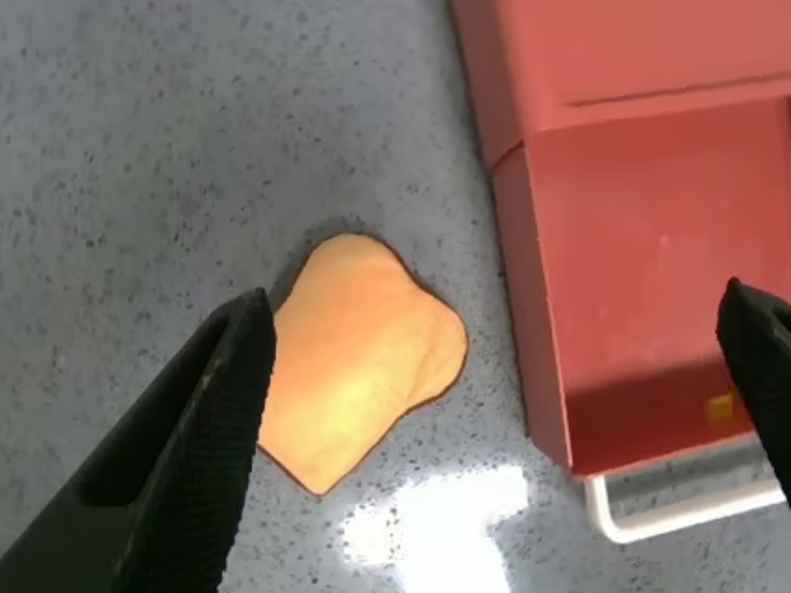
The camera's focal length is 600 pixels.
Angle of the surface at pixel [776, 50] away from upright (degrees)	88
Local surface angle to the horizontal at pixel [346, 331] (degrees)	2
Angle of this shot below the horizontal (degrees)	84
